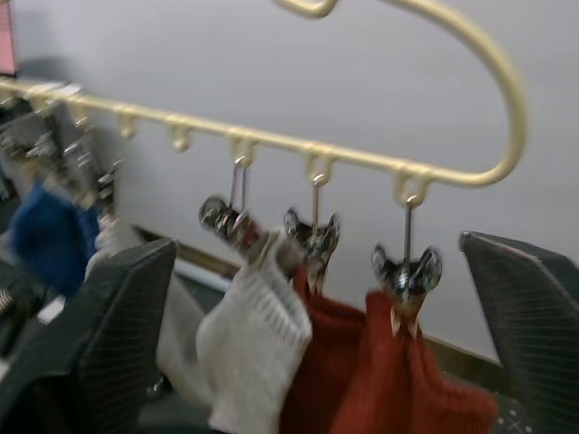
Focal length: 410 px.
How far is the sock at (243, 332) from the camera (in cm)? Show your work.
True size ≈ 6.1 cm
Endpoints: (203, 321), (304, 351)
Size in pixels = sqrt((304 - 203)^2 + (351 - 321)^2) = 105 px
Depth = focal length * true size / size in pixels = 410 * 6.1 / 105 = 23.8 cm
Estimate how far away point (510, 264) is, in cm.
8.6
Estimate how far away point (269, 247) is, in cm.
21.5
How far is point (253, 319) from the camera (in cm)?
21.8
